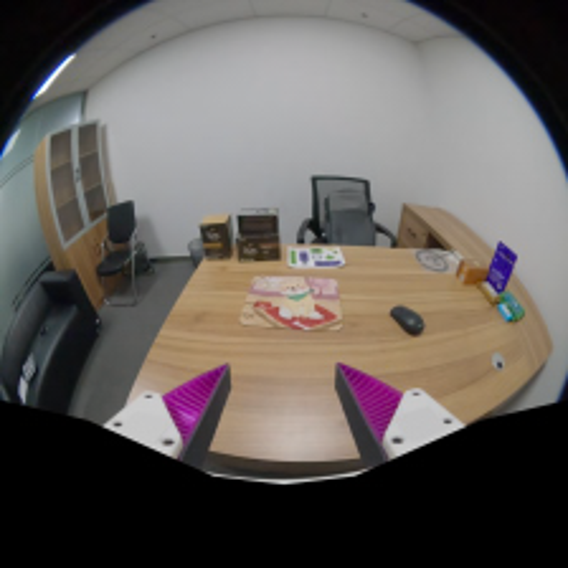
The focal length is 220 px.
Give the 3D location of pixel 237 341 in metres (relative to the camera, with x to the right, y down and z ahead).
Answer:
(-0.111, 0.136, 0.502)

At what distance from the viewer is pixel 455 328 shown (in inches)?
19.03

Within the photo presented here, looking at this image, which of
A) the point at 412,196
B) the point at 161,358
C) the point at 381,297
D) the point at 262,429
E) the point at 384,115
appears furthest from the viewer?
the point at 412,196

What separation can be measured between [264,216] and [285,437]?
0.611m

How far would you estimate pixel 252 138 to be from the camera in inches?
59.44

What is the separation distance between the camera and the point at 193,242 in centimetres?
200.9

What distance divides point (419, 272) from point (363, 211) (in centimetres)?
75.2

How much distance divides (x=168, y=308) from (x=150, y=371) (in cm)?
139.5

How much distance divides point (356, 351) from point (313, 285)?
254 millimetres

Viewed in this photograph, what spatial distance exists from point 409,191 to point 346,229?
95.1 centimetres

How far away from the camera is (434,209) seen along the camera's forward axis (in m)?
1.349

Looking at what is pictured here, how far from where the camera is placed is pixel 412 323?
0.483 m

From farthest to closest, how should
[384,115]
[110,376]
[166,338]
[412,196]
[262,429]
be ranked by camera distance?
1. [412,196]
2. [384,115]
3. [110,376]
4. [166,338]
5. [262,429]

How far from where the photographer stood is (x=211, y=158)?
5.290 ft

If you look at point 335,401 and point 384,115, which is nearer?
point 335,401

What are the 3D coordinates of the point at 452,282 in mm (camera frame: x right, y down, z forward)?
(625, -1, 647)

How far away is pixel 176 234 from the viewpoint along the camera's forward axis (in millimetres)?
2050

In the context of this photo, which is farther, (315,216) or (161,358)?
(315,216)

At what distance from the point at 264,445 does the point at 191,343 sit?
297 mm

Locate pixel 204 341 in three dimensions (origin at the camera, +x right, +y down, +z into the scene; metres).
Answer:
(-0.194, 0.140, 0.500)

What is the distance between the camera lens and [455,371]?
378 mm

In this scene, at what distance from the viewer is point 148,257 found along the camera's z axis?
7.195 ft

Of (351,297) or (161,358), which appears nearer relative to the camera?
(161,358)
